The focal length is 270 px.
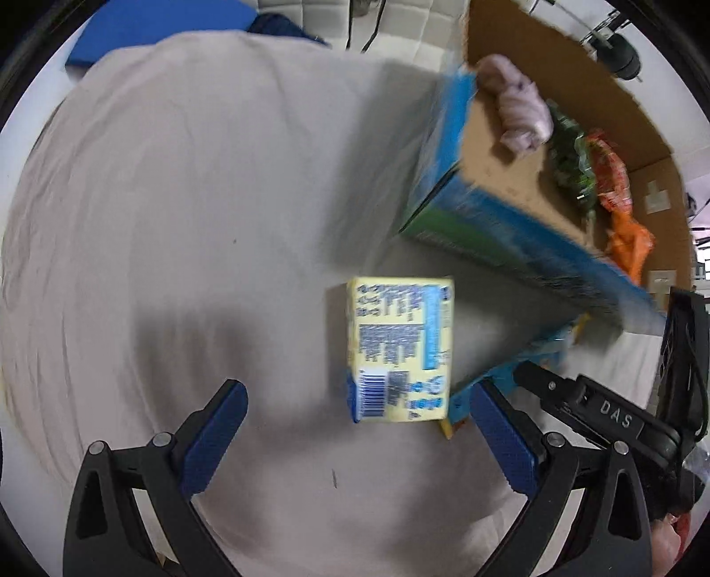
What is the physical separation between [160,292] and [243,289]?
0.072 metres

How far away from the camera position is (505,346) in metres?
0.195

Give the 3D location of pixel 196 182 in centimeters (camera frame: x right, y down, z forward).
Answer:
(-12.7, -8.9, 17.2)

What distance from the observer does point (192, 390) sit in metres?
0.167

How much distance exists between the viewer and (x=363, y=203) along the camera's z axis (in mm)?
184

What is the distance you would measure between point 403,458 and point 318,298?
0.137 metres

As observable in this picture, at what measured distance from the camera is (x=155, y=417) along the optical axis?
0.529ft

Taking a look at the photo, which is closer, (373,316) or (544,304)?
(373,316)

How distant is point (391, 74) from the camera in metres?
0.191

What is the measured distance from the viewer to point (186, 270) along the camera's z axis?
17.0 centimetres

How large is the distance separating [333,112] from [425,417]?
0.233 meters

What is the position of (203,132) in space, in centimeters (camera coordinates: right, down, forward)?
(-13.2, -13.8, 17.3)

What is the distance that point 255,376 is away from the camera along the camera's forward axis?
17.3 centimetres

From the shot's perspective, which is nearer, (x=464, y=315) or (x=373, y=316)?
(x=373, y=316)

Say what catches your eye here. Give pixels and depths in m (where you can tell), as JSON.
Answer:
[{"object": "green packet", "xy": [572, 164], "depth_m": 0.188}, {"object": "blue mat", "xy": [147, 26]}, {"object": "orange packet", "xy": [629, 242]}, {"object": "lilac cloth", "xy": [517, 108], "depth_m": 0.176}, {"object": "red packet", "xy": [610, 177]}, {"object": "open cardboard box", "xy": [510, 239]}]

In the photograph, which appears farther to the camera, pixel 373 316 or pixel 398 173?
pixel 398 173

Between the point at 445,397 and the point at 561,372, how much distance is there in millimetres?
136

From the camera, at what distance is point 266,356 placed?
0.572 feet
